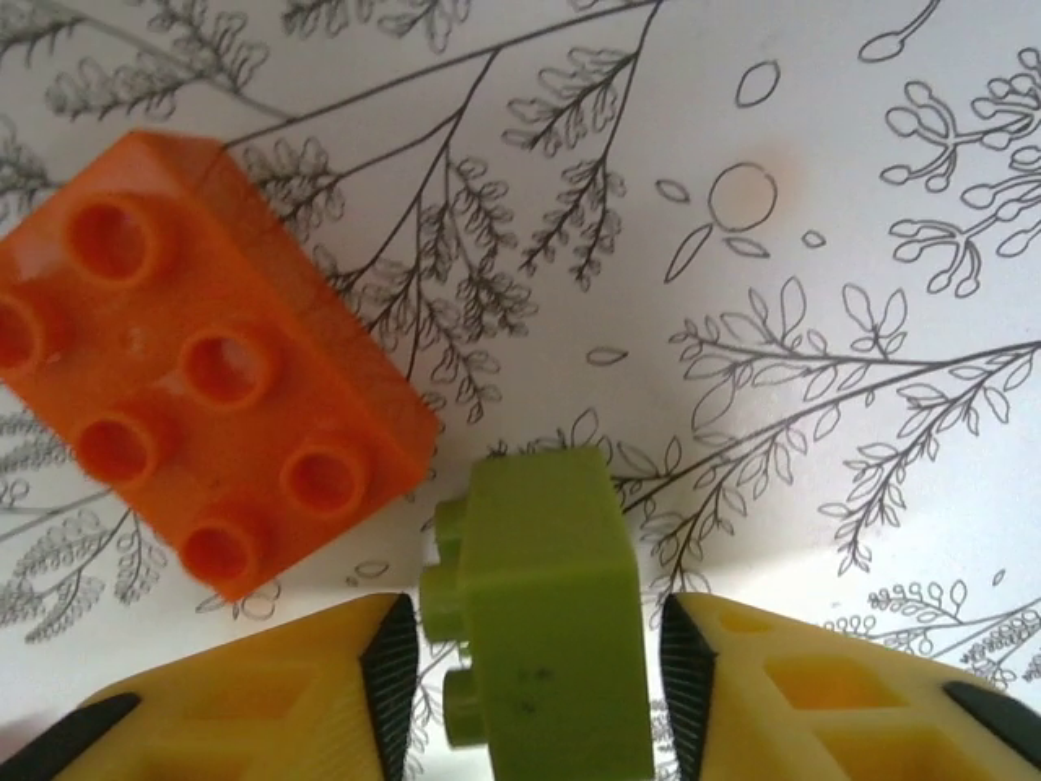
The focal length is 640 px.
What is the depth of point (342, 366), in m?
0.07
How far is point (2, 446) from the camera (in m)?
0.09
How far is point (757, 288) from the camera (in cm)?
8.8
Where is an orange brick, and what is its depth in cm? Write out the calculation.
Position in the image: (174, 337)
Endpoints: (56, 194), (334, 536)
Size in pixels = √((334 − 56)² + (536 − 194)²) = 441 px
Real size ≈ 4.7 cm
Distance from the camera = focal length × real size / size in pixels = 640 × 4.7 / 441 = 6.8 cm
